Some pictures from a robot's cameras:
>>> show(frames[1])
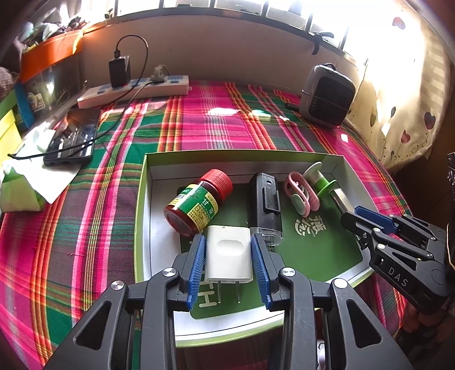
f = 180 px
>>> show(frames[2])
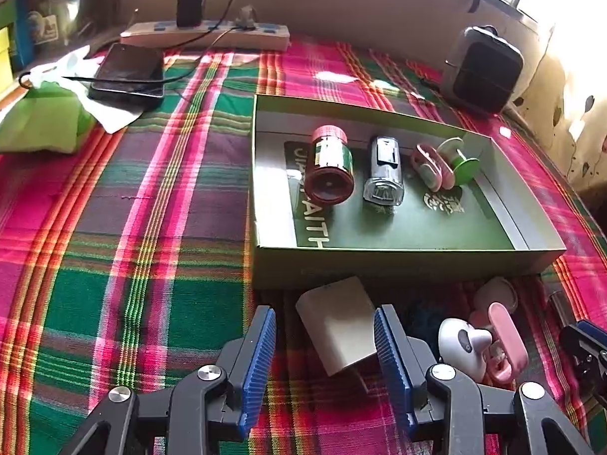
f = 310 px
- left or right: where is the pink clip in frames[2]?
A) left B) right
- B
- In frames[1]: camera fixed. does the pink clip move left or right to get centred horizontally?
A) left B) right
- A
